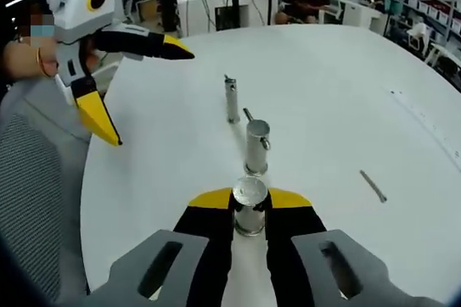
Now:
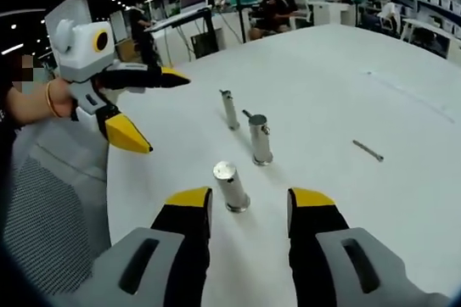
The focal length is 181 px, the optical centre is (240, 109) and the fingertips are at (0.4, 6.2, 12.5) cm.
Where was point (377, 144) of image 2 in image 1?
[383, 181]
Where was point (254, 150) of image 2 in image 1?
[247, 157]
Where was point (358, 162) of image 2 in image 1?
[361, 196]
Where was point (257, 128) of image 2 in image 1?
[256, 139]
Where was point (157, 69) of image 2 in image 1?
[159, 36]
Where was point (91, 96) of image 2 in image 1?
[73, 62]
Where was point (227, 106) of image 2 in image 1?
[229, 96]
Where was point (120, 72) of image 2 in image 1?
[117, 34]
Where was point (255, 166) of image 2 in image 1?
[246, 174]
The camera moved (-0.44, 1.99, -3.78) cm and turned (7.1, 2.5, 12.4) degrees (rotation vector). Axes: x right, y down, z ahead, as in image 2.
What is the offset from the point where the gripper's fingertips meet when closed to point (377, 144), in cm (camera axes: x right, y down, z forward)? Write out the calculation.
Match in image 1: (383, 181)
Lens distortion: too large to triangulate
Depth by eye ≈ 19.4 cm
Right of the camera ≈ 19.0 cm
Down from the camera ≈ 4.8 cm
From the fingertips = (right, down, depth) − fingertips = (19.0, 4.8, 19.4) − (0.4, 6.2, 12.5) = (18.6, -1.4, 6.9) cm
If I closed now, would that point be between the fingertips? no
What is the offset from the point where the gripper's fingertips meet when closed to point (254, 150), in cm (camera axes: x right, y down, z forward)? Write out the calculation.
Match in image 1: (247, 157)
Lens distortion: small
Corrected for the turn = (247, 157) rotated by (-7.1, -2.5, -12.4) degrees = (252, 180)
Disparity in y = 180 − 150 = 30 px
Pixels from centre = 180 − 109 = 71 px
Depth = (focal length × move down − pixels from centre × move ahead) / disparity = (181 × 1.99 − 71 × (-3.78)) / 30 = (360.19 − (-268.38)) / 30 = 628.57 / 30 = 21.0 cm
Right of the camera = (x − centre x) × depth / focal length = (254 − 240) × 21.0 / 181 = 1.6 cm
Down from the camera = (y − centre y) × depth / focal length = (150 − 109) × 21.0 / 181 = 4.8 cm
From the fingertips = (right, down, depth) − fingertips = (1.6, 4.8, 21.0) − (0.4, 6.2, 12.5) = (1.2, -1.4, 8.5) cm
If I closed now, would that point be between the fingertips? no
